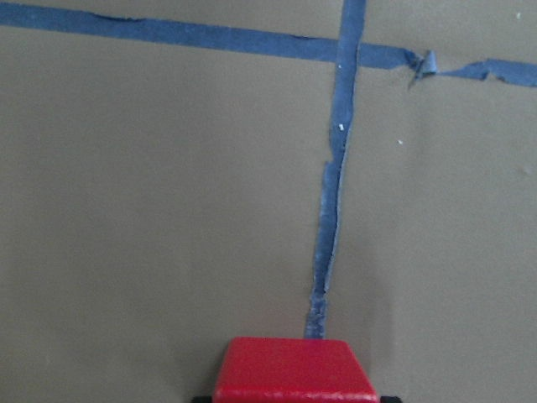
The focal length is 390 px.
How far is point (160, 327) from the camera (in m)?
0.166
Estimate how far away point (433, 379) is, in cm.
16.7
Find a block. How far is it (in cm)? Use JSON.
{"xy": [263, 369], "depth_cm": 13.5}
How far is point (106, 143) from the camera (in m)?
0.167
